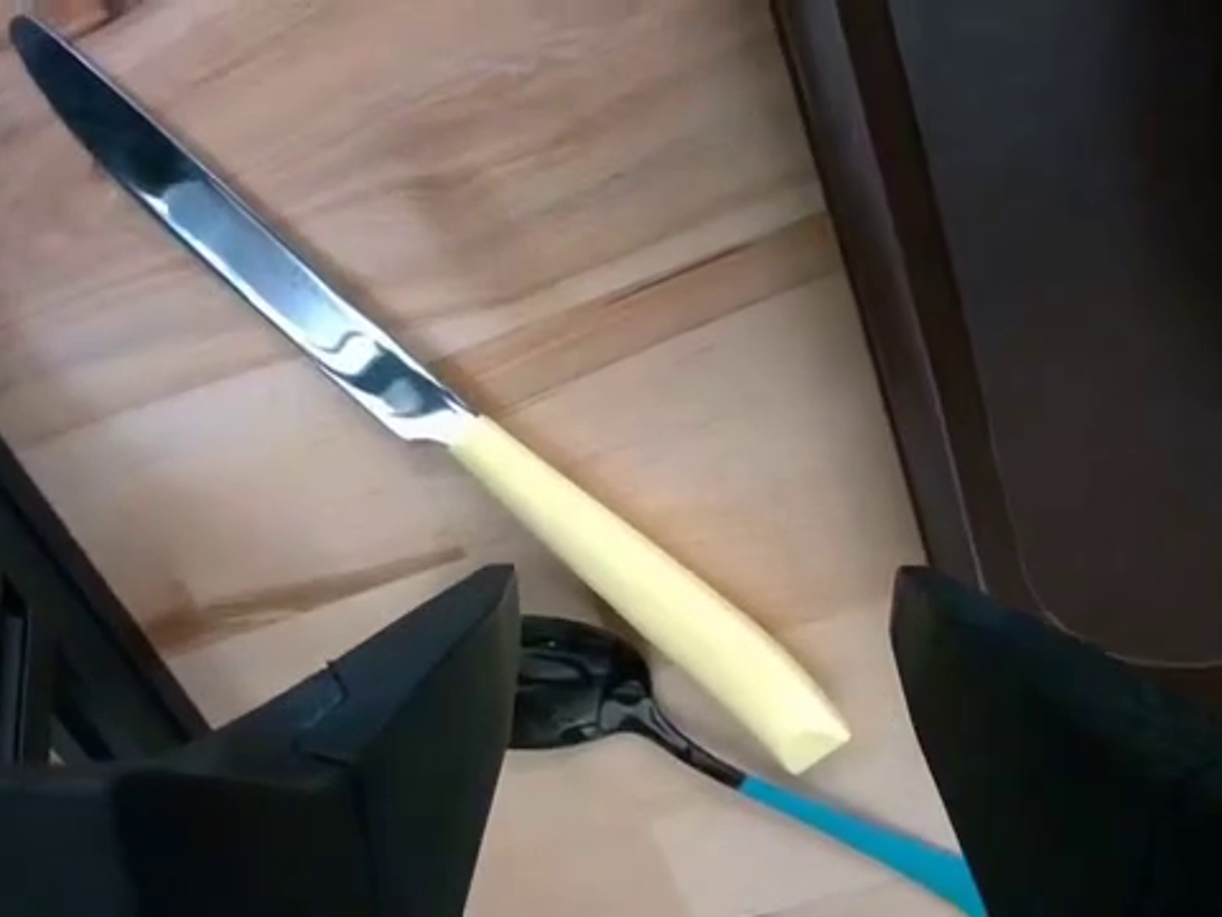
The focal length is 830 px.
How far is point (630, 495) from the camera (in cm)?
18.0
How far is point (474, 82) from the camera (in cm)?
14.8
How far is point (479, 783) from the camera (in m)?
0.091
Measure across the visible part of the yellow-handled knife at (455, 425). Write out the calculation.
Physical size: about 21.4 cm
Endpoints: (15, 50), (833, 748)
Size in the image = sqrt((833 - 15)^2 + (748 - 50)^2) = 1075 px
